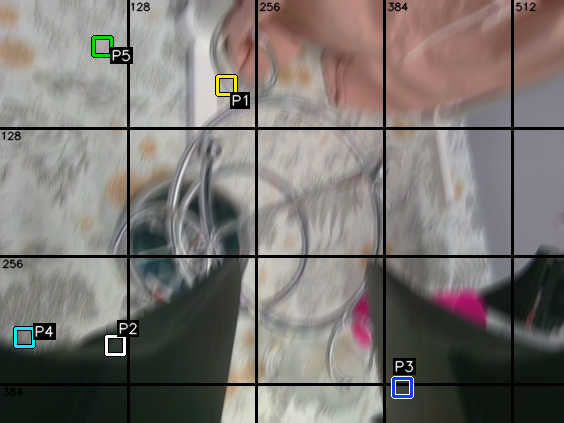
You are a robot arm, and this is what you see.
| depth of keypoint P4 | 34.5 centimeters |
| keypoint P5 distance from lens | 42.7 centimeters |
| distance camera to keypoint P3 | 9.0 centimeters |
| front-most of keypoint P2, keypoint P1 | keypoint P2 |
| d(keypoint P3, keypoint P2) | 6.5 centimeters |
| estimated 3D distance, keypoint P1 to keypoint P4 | 35.4 centimeters |
